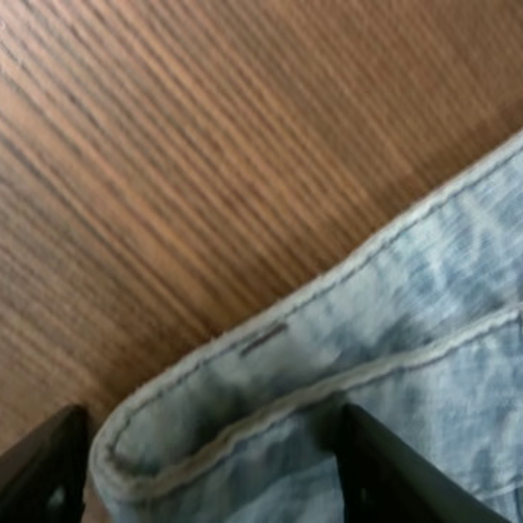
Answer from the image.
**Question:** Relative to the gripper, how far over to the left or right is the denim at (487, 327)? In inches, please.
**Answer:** right: 2.5 in

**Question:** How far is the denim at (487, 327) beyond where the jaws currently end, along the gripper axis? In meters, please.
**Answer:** 0.022 m

